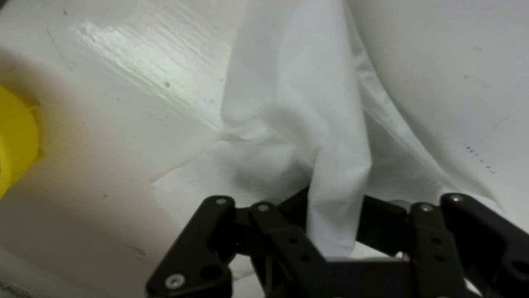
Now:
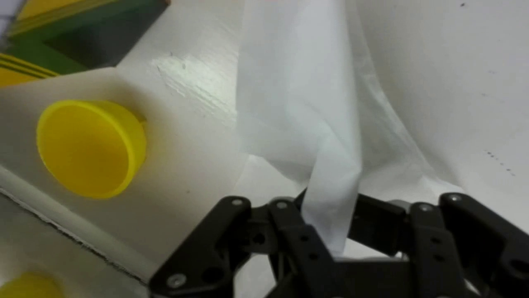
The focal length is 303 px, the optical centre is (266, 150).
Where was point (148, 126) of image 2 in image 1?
[43, 112]
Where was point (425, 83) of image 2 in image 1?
[396, 62]
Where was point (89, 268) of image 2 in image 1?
out of view
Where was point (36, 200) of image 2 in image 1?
out of view
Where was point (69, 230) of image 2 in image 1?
out of view
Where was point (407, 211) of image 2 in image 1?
on the gripper
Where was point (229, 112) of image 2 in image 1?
[152, 95]
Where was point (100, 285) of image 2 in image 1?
out of view
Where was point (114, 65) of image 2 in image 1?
out of view
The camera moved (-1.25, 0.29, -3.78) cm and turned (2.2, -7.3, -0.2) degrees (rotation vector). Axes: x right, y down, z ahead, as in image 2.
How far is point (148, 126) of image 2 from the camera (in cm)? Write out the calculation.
Match in image 1: (43, 112)
Lens distortion: small
Corrected for the turn = (43, 112) rotated by (-2.2, 7.3, 0.2) degrees = (98, 126)
Disparity in x = 98 − 148 = -50 px
Pixels from centre = 98 − 266 = -168 px
Depth = (focal length × move right − pixels from centre × move ahead) ÷ disparity = (303 × (-1.25) − (-168) × (-3.78)) ÷ (-50) = (-378.75 − 635.04) ÷ (-50) = -1013.79 ÷ (-50) = 20.3 cm
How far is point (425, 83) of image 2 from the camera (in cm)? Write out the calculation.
Match in image 1: (396, 62)
Lens distortion: small
Corrected for the turn = (396, 62) rotated by (-2.2, 7.3, 0.2) degrees = (443, 70)
Disparity in x = 443 − 425 = 18 px
Pixels from centre = 443 − 266 = 177 px
Depth = (focal length × move right − pixels from centre × move ahead) ÷ disparity = (303 × (-1.25) − 177 × (-3.78)) ÷ 18 = (-378.75 − (-669.06)) ÷ 18 = 290.31 ÷ 18 = 16.1 cm
